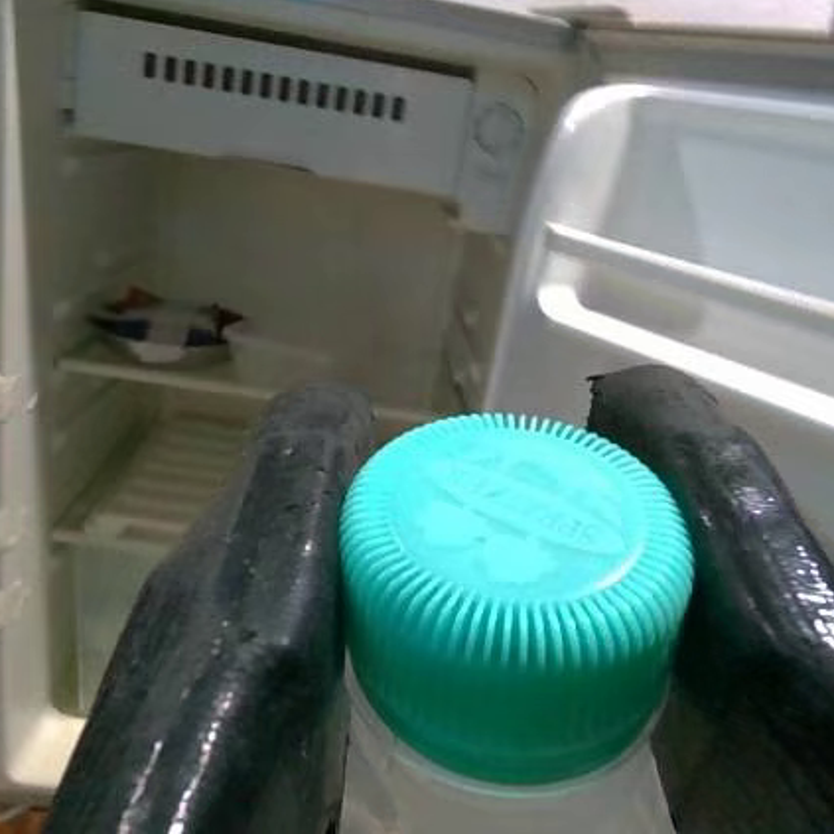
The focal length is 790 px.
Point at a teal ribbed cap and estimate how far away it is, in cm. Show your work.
Pixel: (517, 553)
Endpoints: (516, 417), (516, 781)
Size in the image = 781 − 417 = 364 px
Real size ≈ 3.3 cm
Depth = focal length × real size / size in the image = 790 × 3.3 / 364 = 7.2 cm
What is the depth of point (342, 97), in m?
0.66
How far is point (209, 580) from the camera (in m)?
0.06
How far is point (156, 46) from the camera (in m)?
0.65
